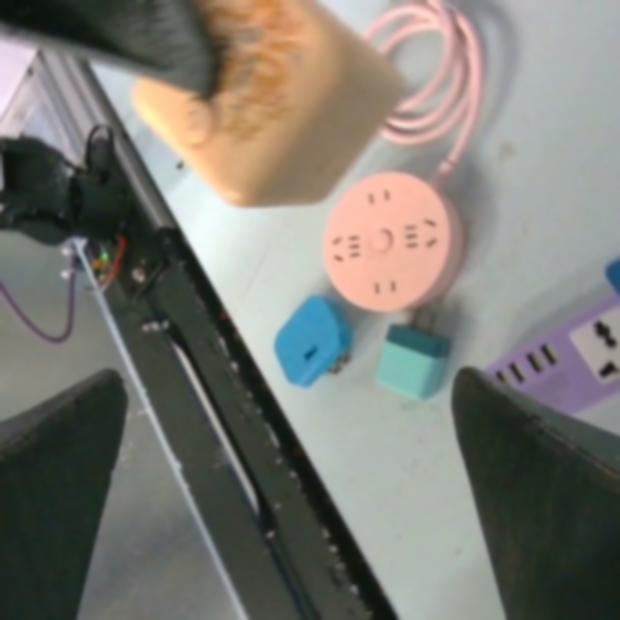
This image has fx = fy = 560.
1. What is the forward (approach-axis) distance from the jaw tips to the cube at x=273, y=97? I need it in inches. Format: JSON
{"estimate_in": 2.2}
